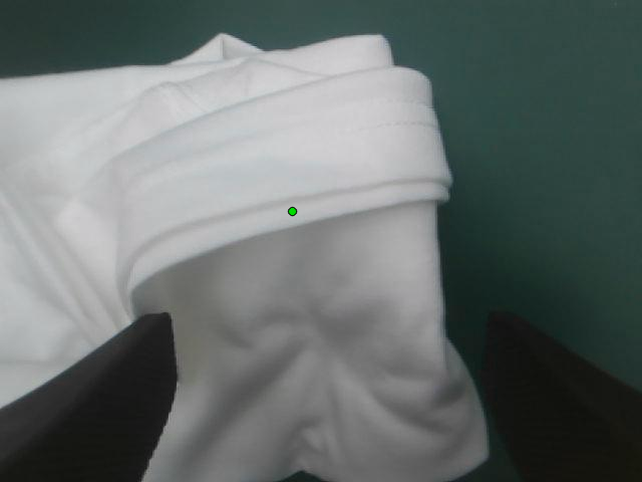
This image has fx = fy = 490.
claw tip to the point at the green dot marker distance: 38 mm
